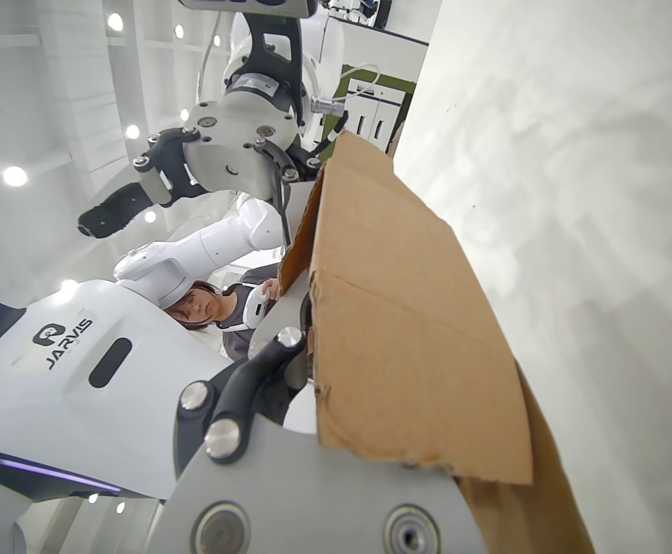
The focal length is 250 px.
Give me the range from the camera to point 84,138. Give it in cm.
About 368 cm.

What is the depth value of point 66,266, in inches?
About 144 in.

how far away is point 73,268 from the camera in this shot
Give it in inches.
About 148 in.

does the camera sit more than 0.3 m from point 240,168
No.

